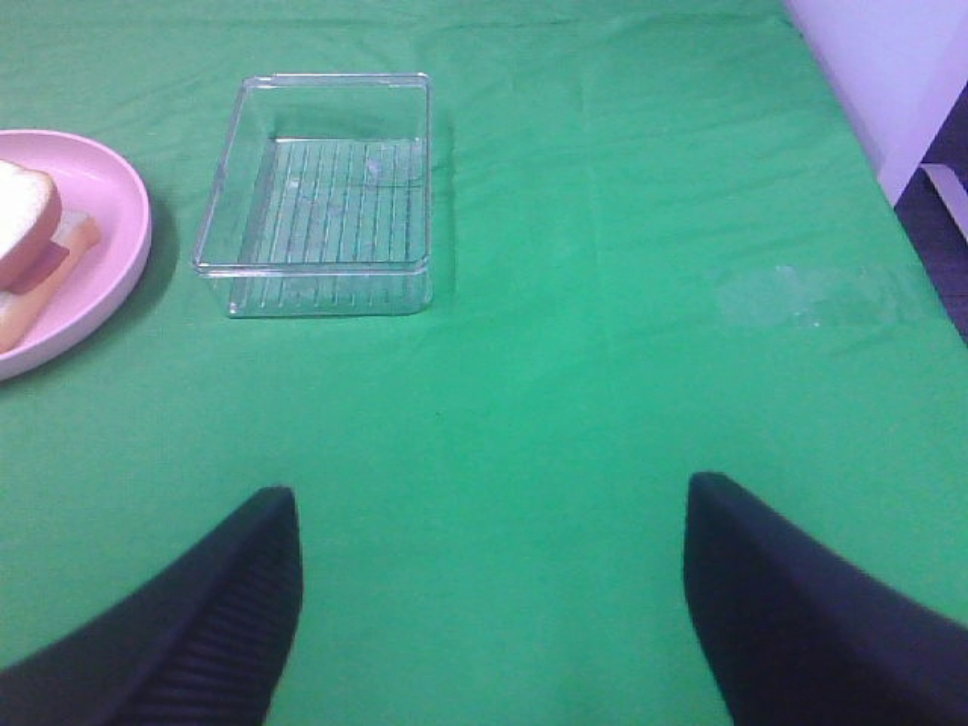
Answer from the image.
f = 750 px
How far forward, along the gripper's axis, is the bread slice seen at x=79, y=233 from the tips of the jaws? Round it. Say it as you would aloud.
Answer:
thirty-six centimetres
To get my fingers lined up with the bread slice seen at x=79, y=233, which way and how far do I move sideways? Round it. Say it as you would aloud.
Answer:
left twenty-four centimetres
